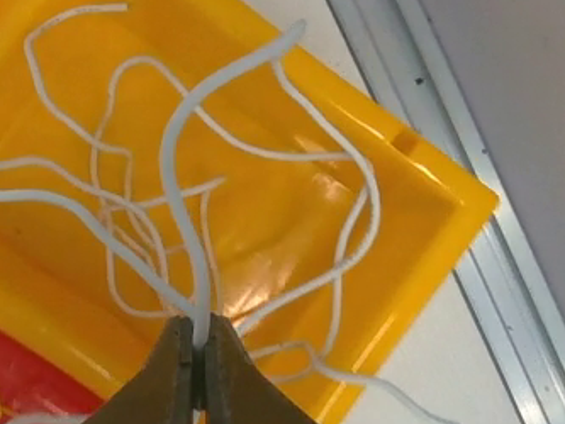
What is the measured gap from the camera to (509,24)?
27.1 centimetres

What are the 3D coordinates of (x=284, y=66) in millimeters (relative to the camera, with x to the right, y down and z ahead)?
(0, -42, 198)

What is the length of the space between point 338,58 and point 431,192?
95 mm

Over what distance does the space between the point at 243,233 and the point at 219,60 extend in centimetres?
7.5

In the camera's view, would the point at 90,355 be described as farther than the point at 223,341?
Yes

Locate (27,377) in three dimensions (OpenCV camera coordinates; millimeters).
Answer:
(-75, 48, 185)

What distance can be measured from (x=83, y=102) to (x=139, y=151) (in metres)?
0.029

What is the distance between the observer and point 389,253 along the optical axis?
0.213 meters

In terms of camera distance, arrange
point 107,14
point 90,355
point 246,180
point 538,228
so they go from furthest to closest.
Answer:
point 538,228 > point 246,180 > point 107,14 > point 90,355

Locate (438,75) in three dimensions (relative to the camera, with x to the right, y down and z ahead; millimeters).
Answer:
(70, -62, 315)

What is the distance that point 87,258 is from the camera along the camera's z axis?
0.255 meters

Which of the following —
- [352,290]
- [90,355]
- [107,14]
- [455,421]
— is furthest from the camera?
[455,421]

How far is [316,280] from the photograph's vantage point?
236 mm

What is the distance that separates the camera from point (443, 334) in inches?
11.21

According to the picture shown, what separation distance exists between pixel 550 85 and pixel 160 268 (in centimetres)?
16.5

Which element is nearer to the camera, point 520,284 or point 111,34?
point 111,34

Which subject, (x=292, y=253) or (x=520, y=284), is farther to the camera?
(x=520, y=284)

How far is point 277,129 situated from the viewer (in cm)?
25.1

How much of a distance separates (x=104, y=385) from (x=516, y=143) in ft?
0.679

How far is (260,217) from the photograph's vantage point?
265mm

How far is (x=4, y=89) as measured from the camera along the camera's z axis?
0.231 meters

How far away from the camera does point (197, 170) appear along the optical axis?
0.863ft
